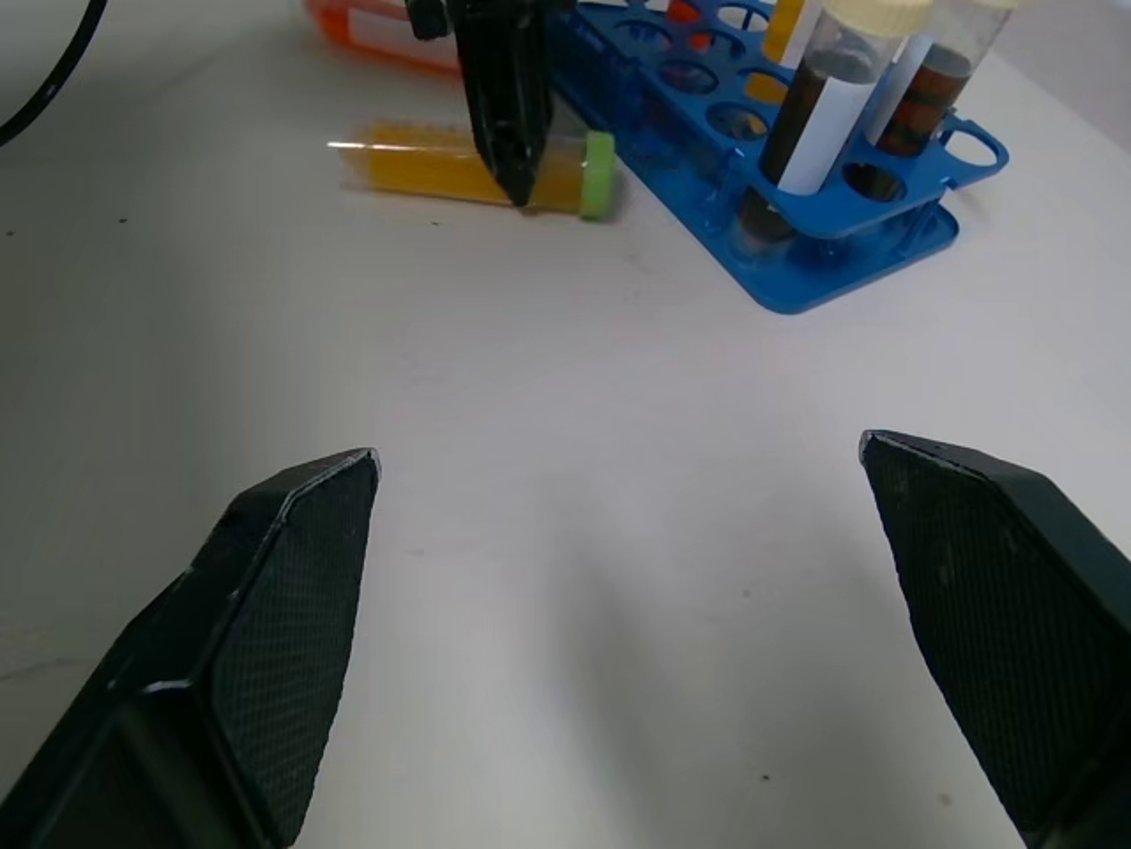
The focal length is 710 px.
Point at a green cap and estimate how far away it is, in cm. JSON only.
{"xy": [598, 168], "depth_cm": 29.3}
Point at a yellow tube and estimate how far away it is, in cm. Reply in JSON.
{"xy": [407, 158], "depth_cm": 27.9}
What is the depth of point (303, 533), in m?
0.074
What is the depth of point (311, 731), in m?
0.075
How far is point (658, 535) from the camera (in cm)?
22.1
